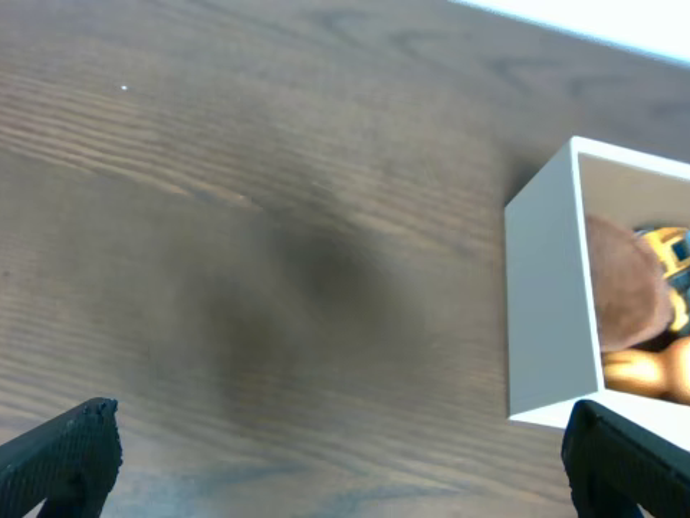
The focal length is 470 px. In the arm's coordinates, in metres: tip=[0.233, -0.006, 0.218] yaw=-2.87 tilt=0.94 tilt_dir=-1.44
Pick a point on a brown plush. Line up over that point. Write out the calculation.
Brown plush: at (634, 310)
Going straight down, the gripper lands at: (261, 474)
Error right in the picture ≈ 0.231 m
Error up in the picture ≈ 0.098 m
Picture right, in the arm's axes = (cos(yaw), sin(yaw)) = (cos(-2.87), sin(-2.87)) = (-0.963, -0.268)
Picture up, in the arm's axes = (-sin(yaw), cos(yaw)) = (0.268, -0.963)
Move = error right · picture right + error up · picture up = 0.231 · (-0.963, -0.268) + 0.098 · (0.268, -0.963) = (-0.196, -0.156) m
New position = tip + move = (0.233, -0.006) + (-0.196, -0.156) = (0.037, -0.162) m
Distance to move = √((-0.196)² + (-0.156)²) = 0.251 m
Lined up before the move (within 0.02 m)? 0.251 ≥ 0.02, so no
